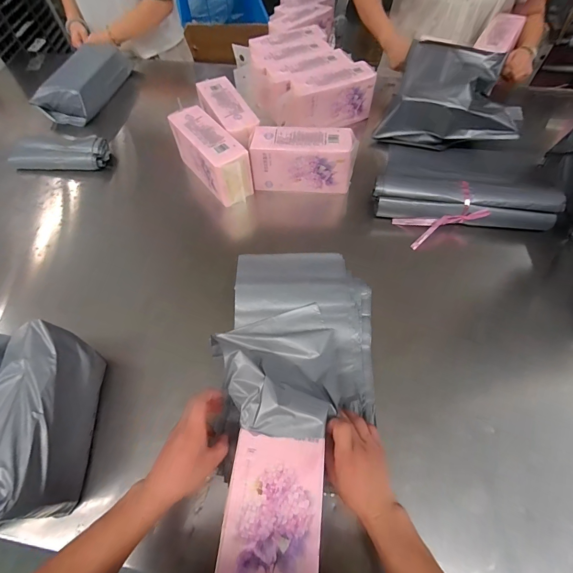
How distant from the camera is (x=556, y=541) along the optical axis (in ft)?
1.65

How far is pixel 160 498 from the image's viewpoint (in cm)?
40.5

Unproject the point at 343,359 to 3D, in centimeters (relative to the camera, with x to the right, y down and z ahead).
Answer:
(10.8, 13.8, 61.5)

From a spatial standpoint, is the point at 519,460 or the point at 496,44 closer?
the point at 519,460

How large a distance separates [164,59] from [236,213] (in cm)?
91.4

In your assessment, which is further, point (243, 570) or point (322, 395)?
point (322, 395)

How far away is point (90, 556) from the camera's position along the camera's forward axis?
356mm

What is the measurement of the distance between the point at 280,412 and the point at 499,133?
0.93m

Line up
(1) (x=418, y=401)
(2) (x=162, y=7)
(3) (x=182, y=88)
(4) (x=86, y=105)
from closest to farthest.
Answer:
(1) (x=418, y=401) → (4) (x=86, y=105) → (2) (x=162, y=7) → (3) (x=182, y=88)

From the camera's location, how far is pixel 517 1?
1061 mm

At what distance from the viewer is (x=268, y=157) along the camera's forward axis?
2.550 feet

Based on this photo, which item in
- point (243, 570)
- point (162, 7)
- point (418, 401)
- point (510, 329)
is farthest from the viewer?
point (162, 7)

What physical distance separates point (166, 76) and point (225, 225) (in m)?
0.90

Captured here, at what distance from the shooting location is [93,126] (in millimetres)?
1045

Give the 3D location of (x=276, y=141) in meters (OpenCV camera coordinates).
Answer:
(-0.023, -0.340, 0.769)

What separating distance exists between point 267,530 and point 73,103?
1205 mm

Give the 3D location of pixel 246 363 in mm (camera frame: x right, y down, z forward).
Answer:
(-62, 119, 506)

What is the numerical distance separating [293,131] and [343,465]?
707mm

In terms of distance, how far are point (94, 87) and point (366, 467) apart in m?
1.26

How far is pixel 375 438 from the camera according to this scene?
0.49 meters

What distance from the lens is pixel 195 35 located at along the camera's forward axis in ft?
6.26

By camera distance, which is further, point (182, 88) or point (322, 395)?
point (182, 88)

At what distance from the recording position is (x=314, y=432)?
18.63 inches
